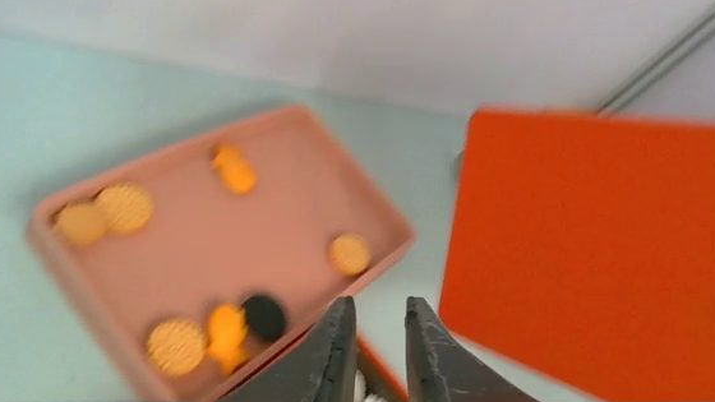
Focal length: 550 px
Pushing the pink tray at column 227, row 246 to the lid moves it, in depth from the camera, closer
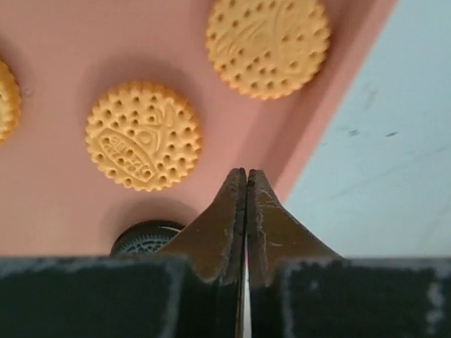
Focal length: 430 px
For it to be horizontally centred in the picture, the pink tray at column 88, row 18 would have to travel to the right.
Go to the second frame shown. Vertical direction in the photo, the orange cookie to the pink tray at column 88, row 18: up.
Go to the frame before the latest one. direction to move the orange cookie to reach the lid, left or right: right
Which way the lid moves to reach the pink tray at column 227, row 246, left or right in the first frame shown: left.
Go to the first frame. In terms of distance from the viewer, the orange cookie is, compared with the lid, farther.
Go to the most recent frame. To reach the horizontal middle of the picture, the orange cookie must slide right.
